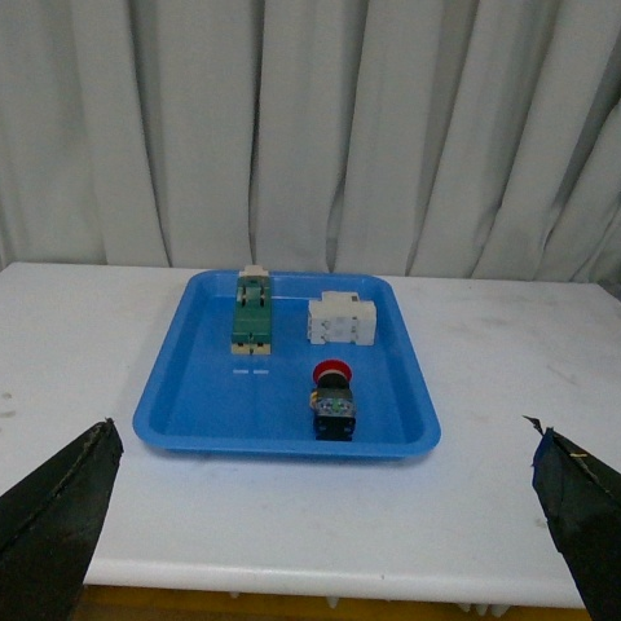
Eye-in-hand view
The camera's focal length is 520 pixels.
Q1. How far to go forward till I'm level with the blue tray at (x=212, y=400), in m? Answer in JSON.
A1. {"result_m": 0.323}

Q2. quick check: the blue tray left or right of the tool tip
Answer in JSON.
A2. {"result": "left"}

